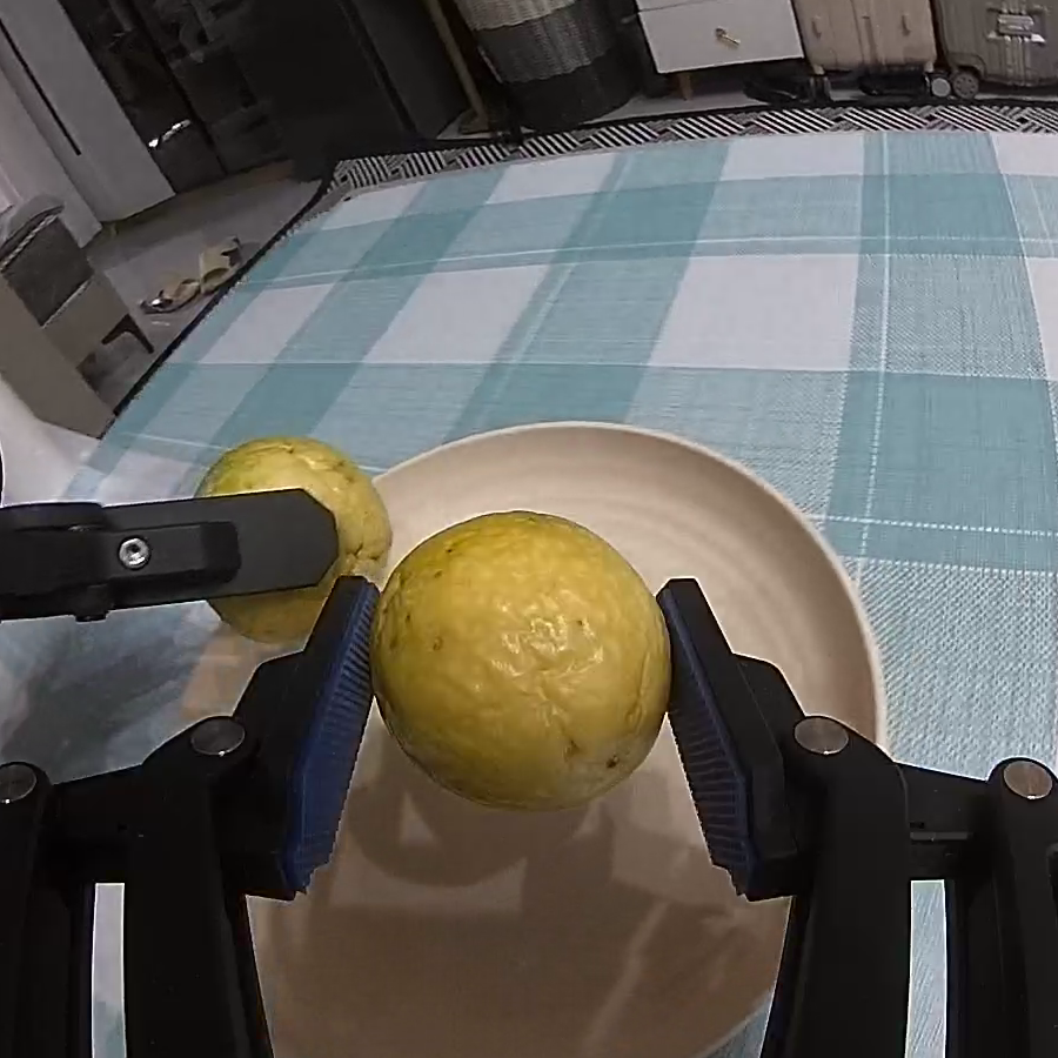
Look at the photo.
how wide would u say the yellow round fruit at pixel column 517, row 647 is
My estimate is 44 mm.
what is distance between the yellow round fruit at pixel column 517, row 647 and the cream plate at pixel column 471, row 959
Approximately 116 mm.
